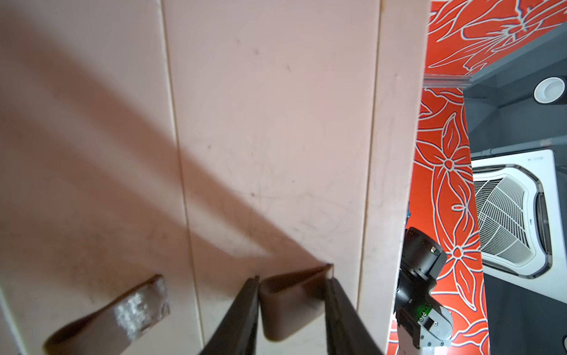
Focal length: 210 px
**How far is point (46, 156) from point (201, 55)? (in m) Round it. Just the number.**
0.06

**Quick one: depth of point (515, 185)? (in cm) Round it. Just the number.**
128

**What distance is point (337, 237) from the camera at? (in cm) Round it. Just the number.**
9

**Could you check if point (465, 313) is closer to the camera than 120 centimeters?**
Yes

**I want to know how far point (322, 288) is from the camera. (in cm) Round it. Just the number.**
9

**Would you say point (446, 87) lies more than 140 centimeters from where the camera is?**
No

